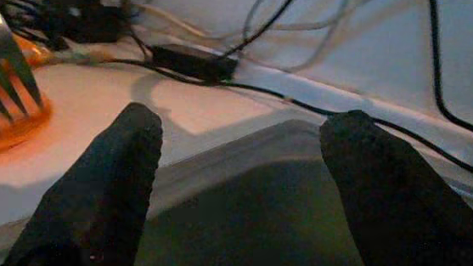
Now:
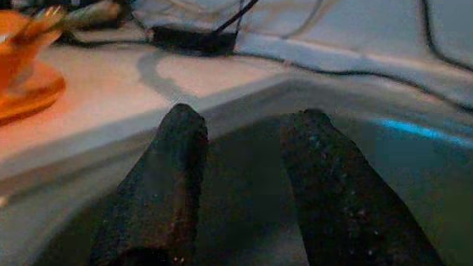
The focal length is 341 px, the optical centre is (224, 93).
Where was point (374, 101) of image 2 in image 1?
hidden
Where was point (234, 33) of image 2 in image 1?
[235, 61]
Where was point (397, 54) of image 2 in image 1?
[402, 103]
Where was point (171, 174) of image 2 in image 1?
on the gripper
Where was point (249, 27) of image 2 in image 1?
[251, 56]
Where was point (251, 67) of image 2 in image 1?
[250, 100]
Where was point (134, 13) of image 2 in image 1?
[134, 28]
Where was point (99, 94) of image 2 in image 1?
[90, 123]
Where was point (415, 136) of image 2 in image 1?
hidden
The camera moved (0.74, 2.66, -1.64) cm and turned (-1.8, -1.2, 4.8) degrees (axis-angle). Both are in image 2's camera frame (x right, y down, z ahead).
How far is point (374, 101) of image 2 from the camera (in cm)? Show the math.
Same point in image 1: hidden, so can't triangulate
Estimated depth ≈ 36.1 cm
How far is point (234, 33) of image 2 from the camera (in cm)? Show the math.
Same point in image 1: (235, 61)
Lens distortion: small
Without the rotation = (235, 61) rotated by (1.8, 1.2, -4.8) degrees = (239, 49)
Disparity in y = 49 - 33 = 16 px
Pixels from centre = 49 - 93 = -44 px
Depth = (focal length * move down - pixels from centre * move ahead) / disparity = (341 * 2.66 - (-44) * (-1.64)) / 16 = (907.06 - 72.16) / 16 = 834.9 / 16 = 52.2 cm
